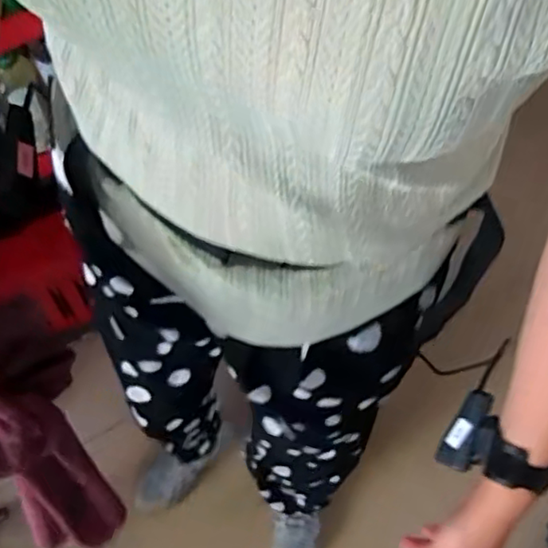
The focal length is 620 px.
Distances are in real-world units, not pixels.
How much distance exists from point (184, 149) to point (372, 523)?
111.5cm

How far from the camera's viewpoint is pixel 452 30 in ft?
0.739

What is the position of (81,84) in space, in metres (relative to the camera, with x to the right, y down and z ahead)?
(-0.114, -0.106, 0.399)

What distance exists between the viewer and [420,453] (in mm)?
1303

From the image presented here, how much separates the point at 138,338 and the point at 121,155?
33.9 centimetres

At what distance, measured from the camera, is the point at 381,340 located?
0.576m

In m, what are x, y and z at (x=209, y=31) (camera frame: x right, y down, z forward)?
(-0.024, -0.087, 0.258)

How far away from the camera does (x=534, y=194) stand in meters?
0.481

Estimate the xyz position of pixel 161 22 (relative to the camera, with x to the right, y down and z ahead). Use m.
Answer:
(-0.043, -0.092, 0.264)

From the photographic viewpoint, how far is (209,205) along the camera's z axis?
38.3 cm

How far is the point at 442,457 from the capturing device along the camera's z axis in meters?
0.522

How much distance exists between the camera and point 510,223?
52.1 cm

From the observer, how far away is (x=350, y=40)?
232 millimetres

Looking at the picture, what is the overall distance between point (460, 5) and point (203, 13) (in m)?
0.092

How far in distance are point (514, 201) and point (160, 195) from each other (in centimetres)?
27.3

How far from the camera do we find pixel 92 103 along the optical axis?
1.311 ft
